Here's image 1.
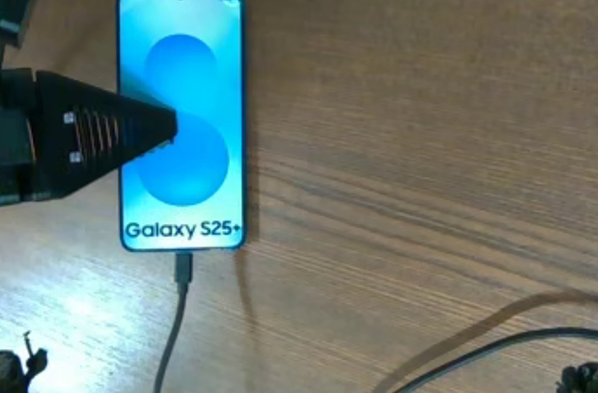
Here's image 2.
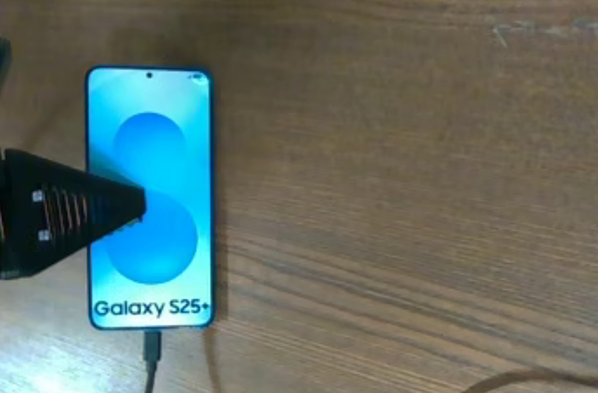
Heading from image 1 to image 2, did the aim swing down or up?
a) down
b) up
b)

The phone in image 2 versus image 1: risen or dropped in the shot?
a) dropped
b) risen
a)

